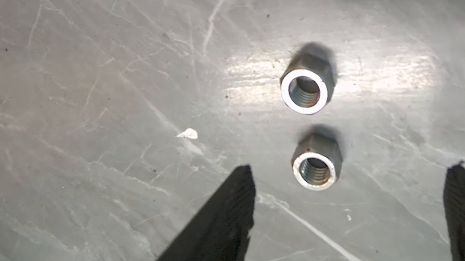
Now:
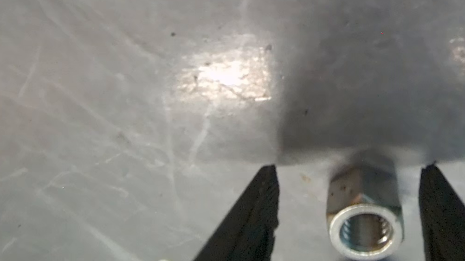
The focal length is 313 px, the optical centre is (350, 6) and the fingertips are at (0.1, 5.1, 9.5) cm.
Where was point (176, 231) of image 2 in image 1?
[197, 105]
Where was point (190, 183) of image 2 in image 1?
[204, 68]
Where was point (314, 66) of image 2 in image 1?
out of view
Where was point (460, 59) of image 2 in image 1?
out of view
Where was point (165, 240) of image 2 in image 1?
[190, 112]
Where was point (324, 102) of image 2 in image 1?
[278, 8]
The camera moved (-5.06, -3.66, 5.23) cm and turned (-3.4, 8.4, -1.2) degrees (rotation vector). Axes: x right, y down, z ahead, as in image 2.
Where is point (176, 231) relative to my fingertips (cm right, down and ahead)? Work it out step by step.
Match in image 1: (197, 105)
Lens distortion: small
Corrected for the turn = (197, 105) rotated by (3.4, -8.4, 1.2) degrees = (137, 89)
Shift in y = 89 - 231 = -142 px
Pixels from centre = 89 - 6 = 83 px
Depth = (focal length * move down - pixels from centre * move ahead) / shift = (313 * (-3.66) - 83 * 5.23) / (-142) = (-1145.58 - 434.09) / (-142) = -1579.67 / (-142) = 11.1 cm
Right of the camera ≈ -6.2 cm
Down from the camera ≈ 7.5 cm
From the fingertips = (right, down, depth) - fingertips = (-6.2, 7.5, 11.1) - (0.1, 5.1, 9.5) = (-6.3, 2.4, 1.6) cm
Between the fingers? no
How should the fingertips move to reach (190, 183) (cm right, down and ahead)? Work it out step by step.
Match in image 1: (204, 68)
Lens distortion: small
Corrected for the turn = (204, 68) rotated by (3.4, -8.4, 1.2) degrees = (144, 50)
Shift in y = 50 - 183 = -133 px
Pixels from centre = 50 - 6 = 44 px
Depth = (focal length * move down - pixels from centre * move ahead) / shift = (313 * (-3.66) - 44 * 5.23) / (-133) = (-1145.58 - 230.12) / (-133) = -1375.7 / (-133) = 10.3 cm
Right of the camera ≈ -5.2 cm
Down from the camera ≈ 5.4 cm
From the fingertips = (right, down, depth) - fingertips = (-5.2, 5.4, 10.3) - (0.1, 5.1, 9.5) = (-5.3, 0.3, 0.8) cm
Between the fingers? no
